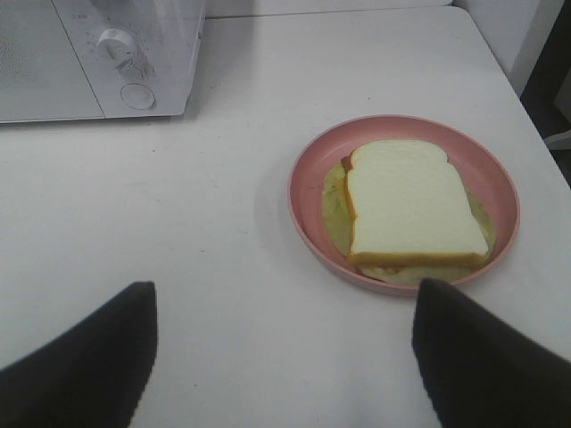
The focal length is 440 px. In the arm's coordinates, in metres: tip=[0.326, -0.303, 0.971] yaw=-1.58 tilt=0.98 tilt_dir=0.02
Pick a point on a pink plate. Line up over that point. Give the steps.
Pink plate: pixel (308, 174)
Spot straight below the gripper: below the picture
Gap right in the picture ≈ 0.021 m
Gap up in the picture ≈ 0.235 m
Picture right, in the arm's axes = (cos(yaw), sin(yaw)) = (cos(-1.58), sin(-1.58)) = (-0.009, -1.000)
Picture up, in the arm's axes = (-sin(yaw), cos(yaw)) = (1.000, -0.009)
Move = gap right · picture right + gap up · picture up = 0.021 · (-0.009, -1.000) + 0.235 · (1.000, -0.009) = (0.235, -0.023) m
Goal = tip + move = (0.326, -0.303) + (0.235, -0.023) = (0.561, -0.326) m
Length of the move = √(0.235² + (-0.023)²) = 0.236 m
Lined up already (within 0.02 m)? 0.236 ≥ 0.02, so no
